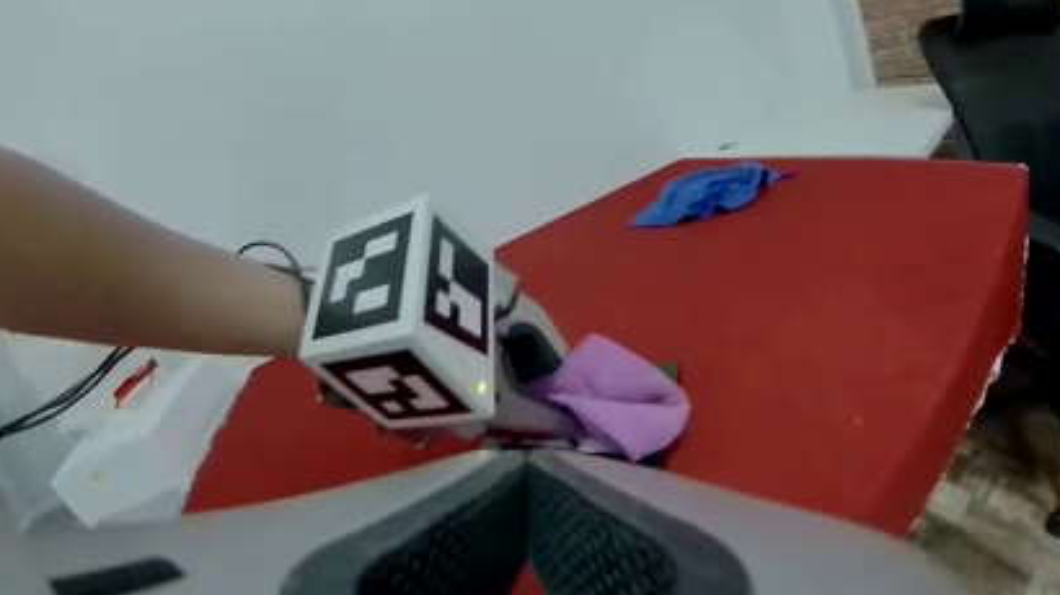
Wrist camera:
The z-distance from the camera to the purple cloth at (614, 399) is 10.2 in.
The purple cloth at (614, 399) is approximately 2.5 in in width.
